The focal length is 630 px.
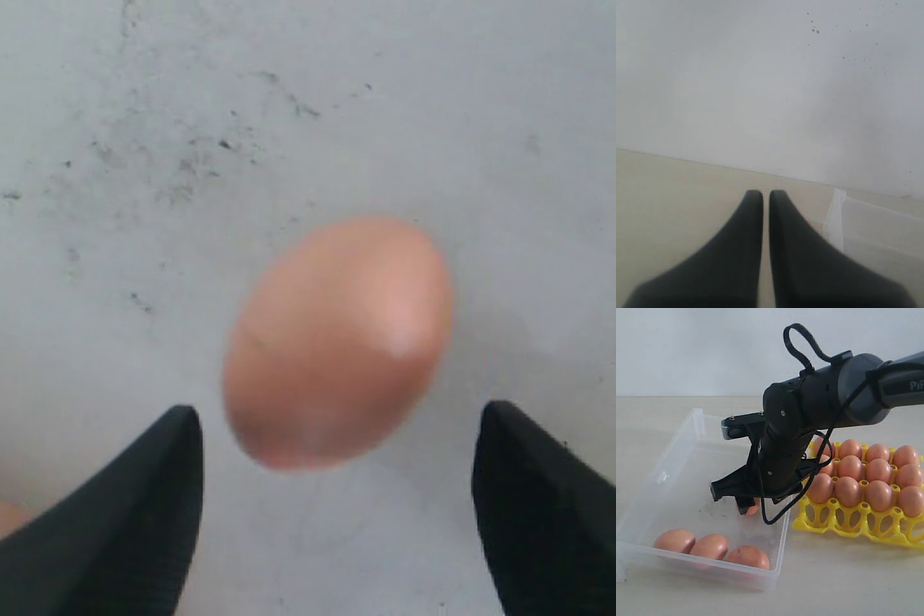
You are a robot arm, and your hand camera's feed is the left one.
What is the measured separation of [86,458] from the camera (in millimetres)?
174

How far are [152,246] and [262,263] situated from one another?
0.096 feet

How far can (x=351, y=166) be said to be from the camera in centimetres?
15.4

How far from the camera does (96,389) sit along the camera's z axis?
0.563ft

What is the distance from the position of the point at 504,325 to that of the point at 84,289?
108 mm

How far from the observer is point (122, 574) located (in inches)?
3.32

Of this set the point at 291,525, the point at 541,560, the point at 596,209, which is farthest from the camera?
the point at 291,525

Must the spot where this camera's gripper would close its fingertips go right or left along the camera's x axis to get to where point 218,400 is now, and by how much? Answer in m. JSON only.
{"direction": "left", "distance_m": 0.029}

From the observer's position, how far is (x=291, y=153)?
0.157 metres

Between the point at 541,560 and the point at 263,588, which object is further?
the point at 263,588

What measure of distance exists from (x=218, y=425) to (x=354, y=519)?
42mm

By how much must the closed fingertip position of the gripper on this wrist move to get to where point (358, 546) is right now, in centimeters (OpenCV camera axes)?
(0.6, 3.4, 4.1)

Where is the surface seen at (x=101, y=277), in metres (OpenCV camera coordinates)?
(-0.054, -0.008, 0.169)

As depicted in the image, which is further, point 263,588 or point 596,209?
point 263,588

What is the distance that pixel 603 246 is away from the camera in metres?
0.145

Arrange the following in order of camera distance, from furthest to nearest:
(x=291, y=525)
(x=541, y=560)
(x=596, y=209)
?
1. (x=291, y=525)
2. (x=596, y=209)
3. (x=541, y=560)

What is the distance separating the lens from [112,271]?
0.551ft

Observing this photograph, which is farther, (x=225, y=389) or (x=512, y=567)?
(x=225, y=389)

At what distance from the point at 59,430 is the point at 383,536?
89mm

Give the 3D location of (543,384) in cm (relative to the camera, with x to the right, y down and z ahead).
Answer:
(5.6, 1.8, 15.0)

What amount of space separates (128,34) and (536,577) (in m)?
0.150

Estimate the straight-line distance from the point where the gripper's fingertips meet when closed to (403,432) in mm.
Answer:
41

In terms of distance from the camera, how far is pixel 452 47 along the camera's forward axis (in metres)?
0.148

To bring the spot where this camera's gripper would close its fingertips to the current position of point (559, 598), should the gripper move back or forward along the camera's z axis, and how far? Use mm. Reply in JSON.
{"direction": "back", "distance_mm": 37}

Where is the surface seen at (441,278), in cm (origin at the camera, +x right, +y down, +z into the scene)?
(3.3, -0.7, 15.2)

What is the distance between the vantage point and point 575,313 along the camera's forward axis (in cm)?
14.7
